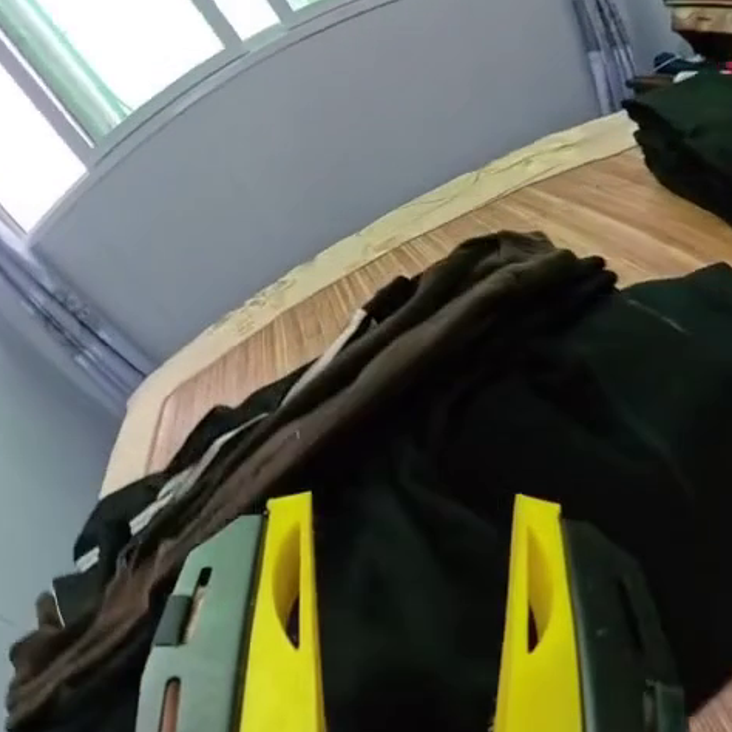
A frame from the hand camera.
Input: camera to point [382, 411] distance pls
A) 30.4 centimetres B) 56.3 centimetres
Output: A)
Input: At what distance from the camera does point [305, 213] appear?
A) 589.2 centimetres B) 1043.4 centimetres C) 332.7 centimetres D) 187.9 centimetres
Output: D)
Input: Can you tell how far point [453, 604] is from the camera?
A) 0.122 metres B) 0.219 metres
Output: B)
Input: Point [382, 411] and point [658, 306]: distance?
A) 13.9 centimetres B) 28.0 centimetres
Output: B)
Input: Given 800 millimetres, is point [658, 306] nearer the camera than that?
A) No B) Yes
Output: B)
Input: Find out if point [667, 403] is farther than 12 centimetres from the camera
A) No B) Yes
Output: B)
